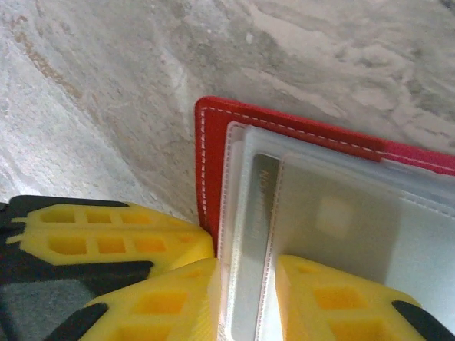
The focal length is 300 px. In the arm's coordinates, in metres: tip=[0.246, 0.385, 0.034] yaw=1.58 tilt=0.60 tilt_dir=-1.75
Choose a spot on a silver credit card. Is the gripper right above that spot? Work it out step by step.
Silver credit card: at (262, 226)
Spot straight below the gripper: (262, 257)
Gap right in the image ≈ 0.001 m
Gap up in the image ≈ 0.013 m
Image right, in the arm's axes = (cos(yaw), sin(yaw)) = (cos(1.58), sin(1.58)) = (-0.009, 1.000)
Image up, in the arm's axes = (-sin(yaw), cos(yaw)) = (-1.000, -0.009)
Move = gap right × image right + gap up × image up = 0.001 × (-0.009, 1.000) + 0.013 × (-1.000, -0.009) = (-0.013, 0.001) m
New position = tip + move = (0.246, 0.385) + (-0.013, 0.001) = (0.233, 0.386) m
Length of the move = √((-0.013)² + 0.001²) = 0.013 m
Lined up (within 0.02 m)? 0.013 < 0.02, so yes
